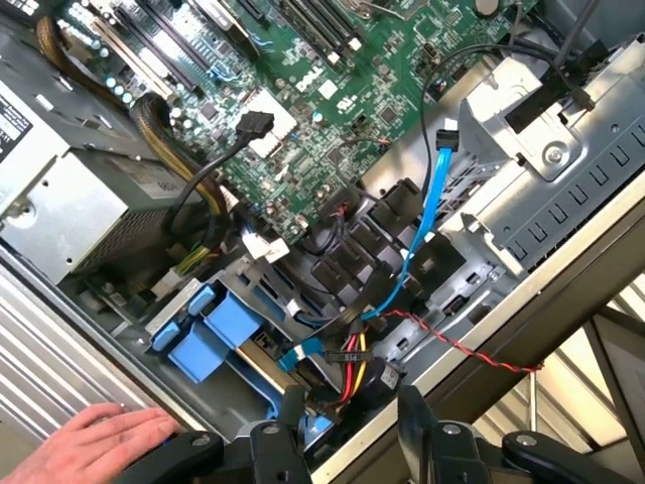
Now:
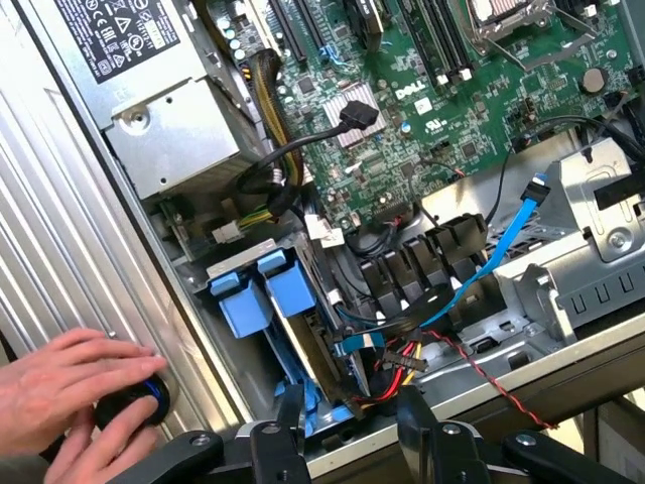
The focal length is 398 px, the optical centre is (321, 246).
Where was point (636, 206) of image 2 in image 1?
[560, 114]
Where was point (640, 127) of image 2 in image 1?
[553, 30]
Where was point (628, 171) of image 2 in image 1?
[538, 84]
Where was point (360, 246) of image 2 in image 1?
[317, 245]
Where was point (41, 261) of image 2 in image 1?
[32, 360]
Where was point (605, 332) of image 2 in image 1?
[551, 258]
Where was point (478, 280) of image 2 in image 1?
[425, 244]
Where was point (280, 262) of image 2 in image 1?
[209, 298]
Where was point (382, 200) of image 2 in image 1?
[320, 194]
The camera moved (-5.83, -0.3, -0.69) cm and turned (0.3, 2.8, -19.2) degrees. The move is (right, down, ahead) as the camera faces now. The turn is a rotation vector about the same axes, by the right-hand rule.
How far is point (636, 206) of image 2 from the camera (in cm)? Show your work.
In image 1: (560, 114)
Lens distortion: small
Corrected for the turn = (560, 114) rotated by (-0.3, -2.8, 19.2) degrees = (563, 200)
Shift in x = 563 − 636 = -73 px
Pixels from centre = 563 − 321 = 242 px
Depth = (focal length × move right − pixels from centre × move ahead) / shift = (398 × (-5.83) − 242 × (-0.69)) / (-73) = (-2320.34 − (-166.98)) / (-73) = -2153.36 / (-73) = 29.5 cm
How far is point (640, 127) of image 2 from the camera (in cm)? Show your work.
In image 1: (553, 30)
Lens distortion: small
Corrected for the turn = (553, 30) rotated by (-0.3, -2.8, 19.2) degrees = (583, 121)
Shift in x = 583 − 640 = -57 px
Pixels from centre = 583 − 321 = 262 px
Depth = (focal length × move right − pixels from centre × move ahead) / shift = (398 × (-5.83) − 262 × (-0.69)) / (-57) = (-2320.34 − (-180.78)) / (-57) = -2139.56 / (-57) = 37.5 cm
